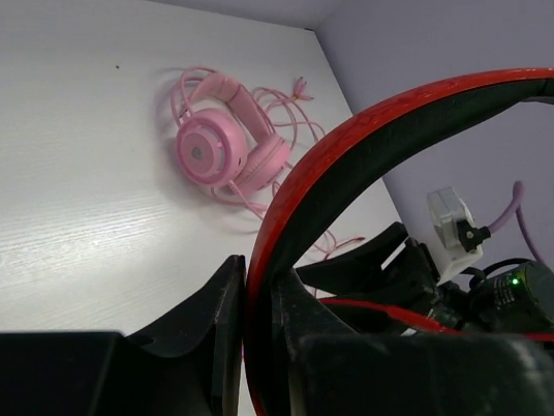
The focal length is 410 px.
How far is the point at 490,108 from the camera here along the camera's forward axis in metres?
0.112

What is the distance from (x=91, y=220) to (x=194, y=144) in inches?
6.31

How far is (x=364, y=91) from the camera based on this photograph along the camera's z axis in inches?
36.41

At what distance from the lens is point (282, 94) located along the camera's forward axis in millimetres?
791

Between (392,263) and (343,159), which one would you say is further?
(392,263)

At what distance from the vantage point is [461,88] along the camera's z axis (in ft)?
0.355

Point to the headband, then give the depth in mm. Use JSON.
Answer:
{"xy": [354, 151], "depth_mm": 108}

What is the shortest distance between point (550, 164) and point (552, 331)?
0.481 metres

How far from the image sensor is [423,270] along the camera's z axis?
360mm

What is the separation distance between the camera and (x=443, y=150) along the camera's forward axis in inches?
32.68

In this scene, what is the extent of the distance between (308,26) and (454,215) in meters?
0.754

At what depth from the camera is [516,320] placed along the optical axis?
34.5cm

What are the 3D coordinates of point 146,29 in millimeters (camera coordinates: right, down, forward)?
(-204, -278, 632)

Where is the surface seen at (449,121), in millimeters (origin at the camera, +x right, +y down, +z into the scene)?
(47, -24, 111)

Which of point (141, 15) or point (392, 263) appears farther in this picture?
point (141, 15)

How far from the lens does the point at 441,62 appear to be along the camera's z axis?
0.802 meters

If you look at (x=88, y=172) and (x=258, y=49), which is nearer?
(x=88, y=172)

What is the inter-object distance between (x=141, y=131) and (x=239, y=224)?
189mm
